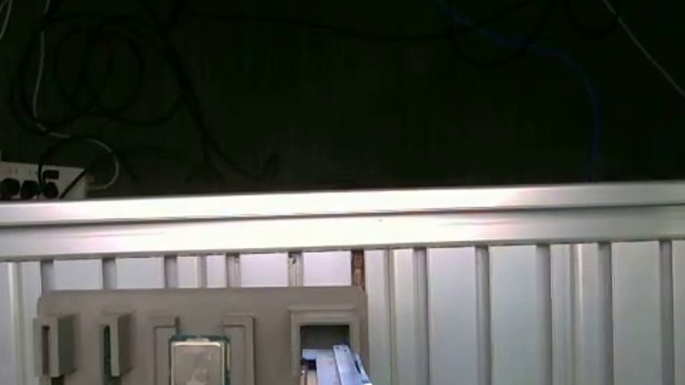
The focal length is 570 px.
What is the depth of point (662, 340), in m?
0.36
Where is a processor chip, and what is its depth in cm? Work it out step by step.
Pixel: (197, 355)
Opposite edges: (170, 367), (227, 367)
Size in the image = 227 - 170 = 57 px
Physical size ≈ 3.5 cm
Depth = focal length × physical size / size in the image = 570 × 3.5 / 57 = 35.0 cm
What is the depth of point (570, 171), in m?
1.21
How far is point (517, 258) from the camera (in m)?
0.36
